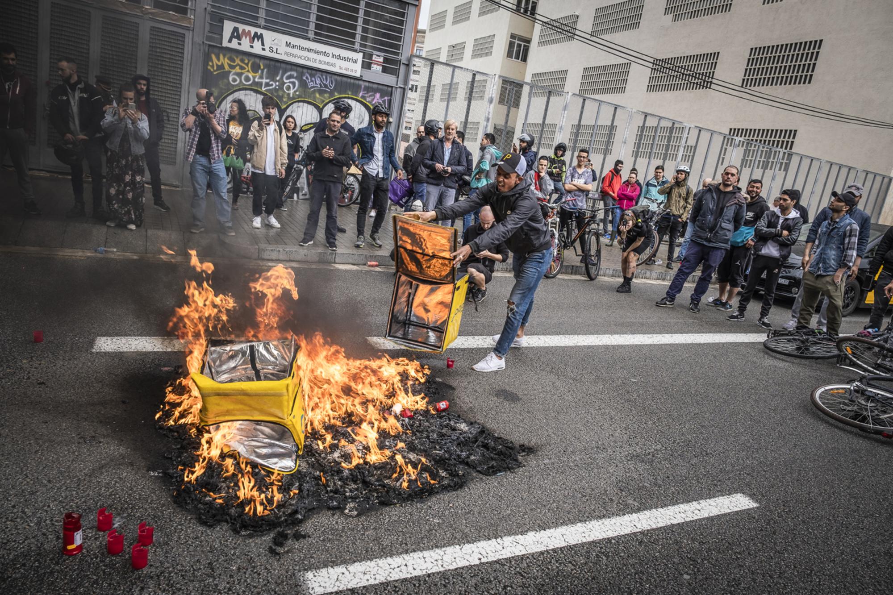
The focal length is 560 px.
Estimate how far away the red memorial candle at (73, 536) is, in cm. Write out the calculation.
Edge pixels: (72, 512), (72, 555)
True size ~ 19.1 cm
Apparent size = 555 - 512 = 43 px
Distance from the camera = focal length * true size / apparent size = 560 * 19.1 / 43 = 248.7 cm
